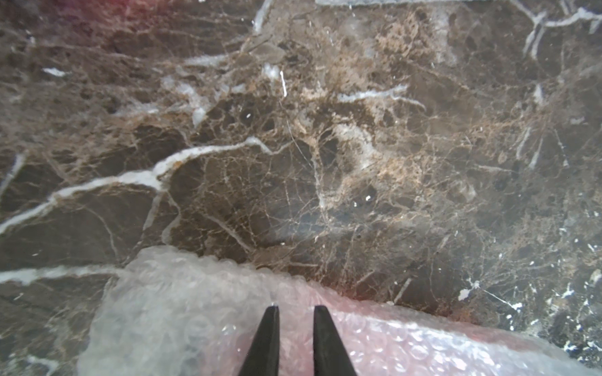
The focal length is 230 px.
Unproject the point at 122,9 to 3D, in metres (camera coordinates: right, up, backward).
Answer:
(-0.082, 0.077, -0.104)

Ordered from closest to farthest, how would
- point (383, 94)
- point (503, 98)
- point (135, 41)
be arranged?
point (135, 41)
point (383, 94)
point (503, 98)

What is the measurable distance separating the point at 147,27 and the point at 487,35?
206mm

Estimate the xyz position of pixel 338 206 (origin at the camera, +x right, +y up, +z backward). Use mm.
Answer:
(22, -11, -138)

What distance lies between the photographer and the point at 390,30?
0.456ft

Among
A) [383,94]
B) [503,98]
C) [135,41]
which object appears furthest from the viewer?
[503,98]

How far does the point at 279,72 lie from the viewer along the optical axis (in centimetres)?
12.4

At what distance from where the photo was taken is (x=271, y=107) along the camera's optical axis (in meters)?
0.124

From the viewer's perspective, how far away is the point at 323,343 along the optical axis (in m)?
0.073

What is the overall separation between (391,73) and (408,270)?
0.119 m

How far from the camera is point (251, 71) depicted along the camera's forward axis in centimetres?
12.0

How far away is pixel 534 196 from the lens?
180mm

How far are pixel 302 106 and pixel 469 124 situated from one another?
0.118 meters

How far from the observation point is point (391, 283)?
152 millimetres

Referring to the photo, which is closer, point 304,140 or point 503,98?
point 304,140

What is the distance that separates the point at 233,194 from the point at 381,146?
0.092 m

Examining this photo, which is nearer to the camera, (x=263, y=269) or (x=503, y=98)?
(x=263, y=269)

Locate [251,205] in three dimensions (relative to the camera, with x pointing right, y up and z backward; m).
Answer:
(-0.027, -0.009, -0.125)

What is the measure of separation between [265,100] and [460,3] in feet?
0.464

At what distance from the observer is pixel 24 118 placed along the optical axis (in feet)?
0.319

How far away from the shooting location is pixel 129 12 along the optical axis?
10.4 cm

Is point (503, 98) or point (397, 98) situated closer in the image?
point (397, 98)

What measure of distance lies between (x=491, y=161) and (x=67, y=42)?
0.252 m
